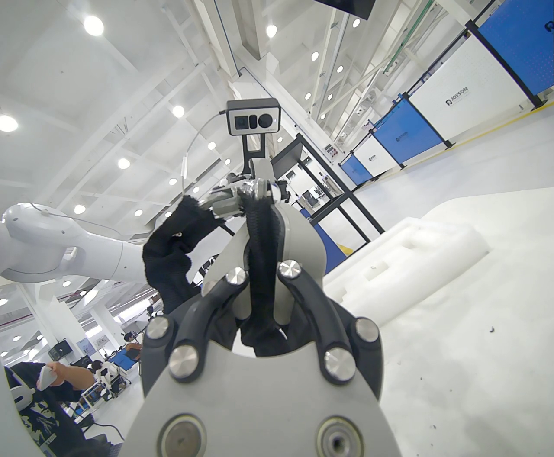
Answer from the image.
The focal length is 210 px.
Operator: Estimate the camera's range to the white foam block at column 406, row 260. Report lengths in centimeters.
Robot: 34.8 cm
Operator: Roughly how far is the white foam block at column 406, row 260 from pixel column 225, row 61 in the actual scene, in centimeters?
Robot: 494.6 cm
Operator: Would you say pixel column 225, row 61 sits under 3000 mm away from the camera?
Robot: nope
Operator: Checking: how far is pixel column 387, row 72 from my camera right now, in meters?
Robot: 5.180 m
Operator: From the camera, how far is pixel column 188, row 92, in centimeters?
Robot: 447.4 cm
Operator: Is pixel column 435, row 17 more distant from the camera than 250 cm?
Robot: yep
